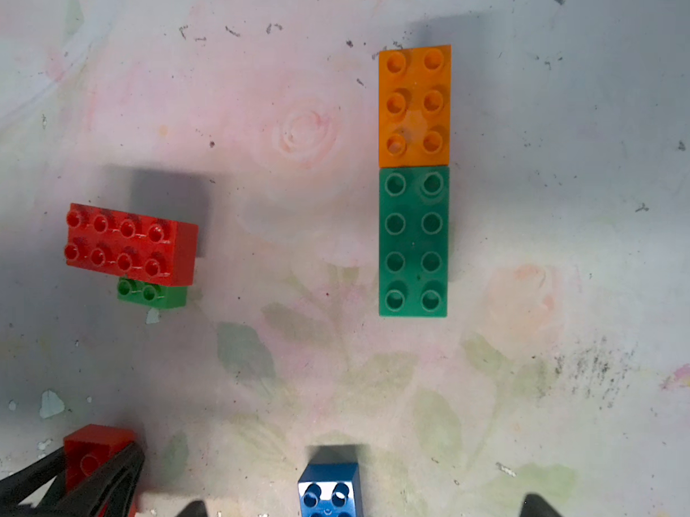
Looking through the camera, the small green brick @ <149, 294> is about 22 centimetres away.
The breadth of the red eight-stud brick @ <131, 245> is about 3 centimetres.
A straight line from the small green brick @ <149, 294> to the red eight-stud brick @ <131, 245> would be 3 centimetres long.
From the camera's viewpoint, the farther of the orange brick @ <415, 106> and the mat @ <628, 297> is the mat.
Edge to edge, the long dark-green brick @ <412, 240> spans 3 centimetres.
